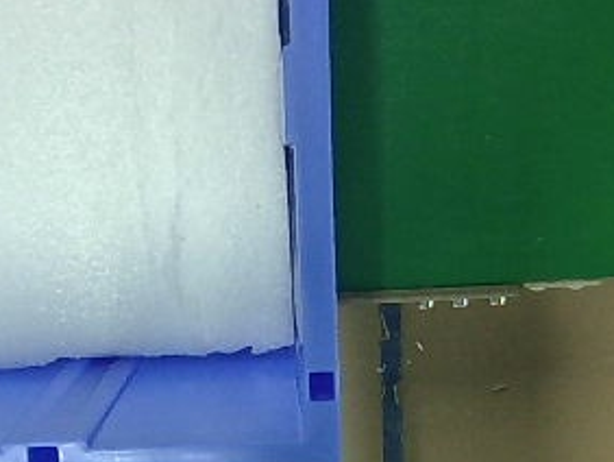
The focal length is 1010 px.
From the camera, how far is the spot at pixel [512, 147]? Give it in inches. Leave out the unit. 15.6
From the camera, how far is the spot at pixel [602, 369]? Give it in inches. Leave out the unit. 18.7
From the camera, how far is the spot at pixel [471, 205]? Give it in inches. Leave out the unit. 15.6
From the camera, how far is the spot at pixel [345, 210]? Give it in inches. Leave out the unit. 15.5
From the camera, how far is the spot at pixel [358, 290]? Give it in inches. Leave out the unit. 15.6
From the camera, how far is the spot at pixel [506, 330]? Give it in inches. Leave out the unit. 18.6
